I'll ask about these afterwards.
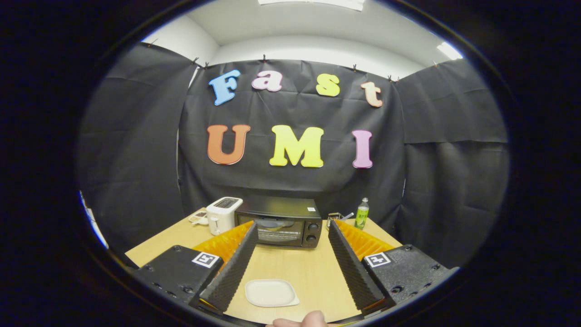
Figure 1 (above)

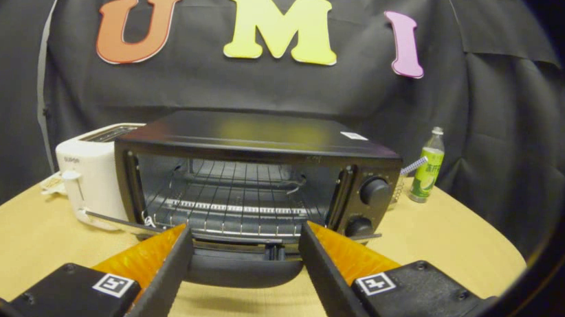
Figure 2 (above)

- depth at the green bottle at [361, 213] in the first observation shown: 68 cm.
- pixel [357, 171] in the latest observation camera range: 23 cm.
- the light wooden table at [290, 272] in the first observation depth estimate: 39 cm.
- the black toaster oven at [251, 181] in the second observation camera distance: 43 cm.
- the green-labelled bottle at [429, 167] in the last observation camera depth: 45 cm.
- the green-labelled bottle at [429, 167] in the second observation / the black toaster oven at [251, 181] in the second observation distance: 41 cm.
